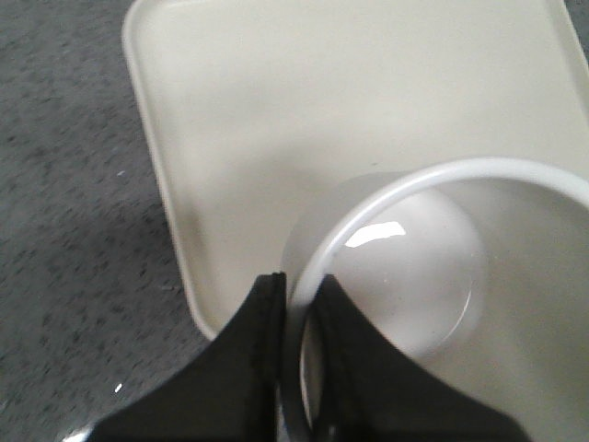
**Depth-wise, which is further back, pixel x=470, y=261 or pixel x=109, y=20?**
pixel x=109, y=20

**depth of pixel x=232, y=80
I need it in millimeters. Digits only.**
282

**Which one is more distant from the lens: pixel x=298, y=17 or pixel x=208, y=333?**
pixel x=298, y=17

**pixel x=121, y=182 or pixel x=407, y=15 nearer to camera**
pixel x=121, y=182

